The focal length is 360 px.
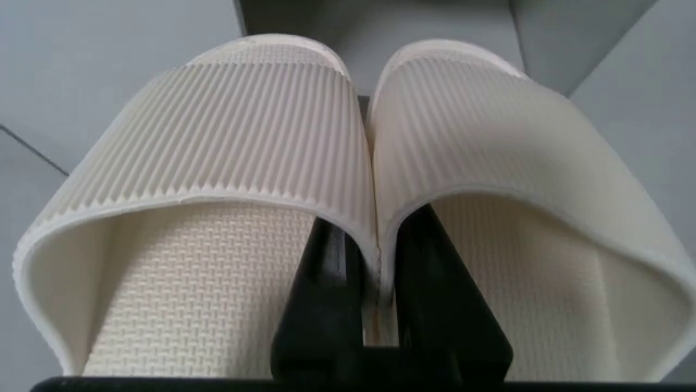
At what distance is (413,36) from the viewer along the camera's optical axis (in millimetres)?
444

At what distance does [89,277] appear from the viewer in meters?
0.12

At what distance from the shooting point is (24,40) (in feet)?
0.86

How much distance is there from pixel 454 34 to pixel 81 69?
39.6 cm

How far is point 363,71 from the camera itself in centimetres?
41.9

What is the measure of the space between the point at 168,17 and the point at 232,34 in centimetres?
4.2

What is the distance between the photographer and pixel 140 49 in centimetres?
26.2

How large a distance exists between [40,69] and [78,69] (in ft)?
0.10

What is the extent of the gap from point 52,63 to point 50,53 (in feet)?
0.04

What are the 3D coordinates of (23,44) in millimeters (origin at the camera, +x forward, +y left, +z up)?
(264, 241, 113)

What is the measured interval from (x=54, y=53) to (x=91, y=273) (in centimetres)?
24.6

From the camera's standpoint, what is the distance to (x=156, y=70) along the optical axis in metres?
0.28

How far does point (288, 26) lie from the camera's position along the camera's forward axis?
1.474 ft

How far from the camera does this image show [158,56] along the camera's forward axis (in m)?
0.27

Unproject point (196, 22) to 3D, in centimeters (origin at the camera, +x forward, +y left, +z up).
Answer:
(24.1, 10.2, 11.8)

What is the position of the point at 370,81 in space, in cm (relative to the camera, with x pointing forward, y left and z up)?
(41.5, -2.8, 13.3)

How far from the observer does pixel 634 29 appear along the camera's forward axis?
22.3 cm

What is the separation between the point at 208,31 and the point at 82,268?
19.1 cm
